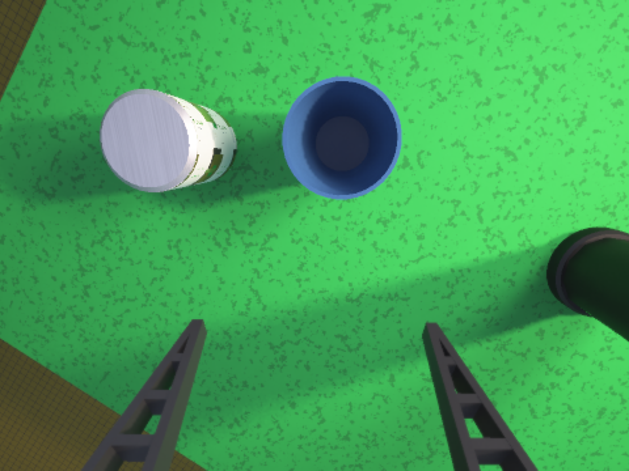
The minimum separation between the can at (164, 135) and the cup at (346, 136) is 6.4 centimeters.
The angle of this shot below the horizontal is 77 deg.
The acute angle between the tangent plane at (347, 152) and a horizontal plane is 0 deg.
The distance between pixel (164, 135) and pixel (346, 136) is 16.9 centimeters.
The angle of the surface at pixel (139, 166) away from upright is 90 deg.
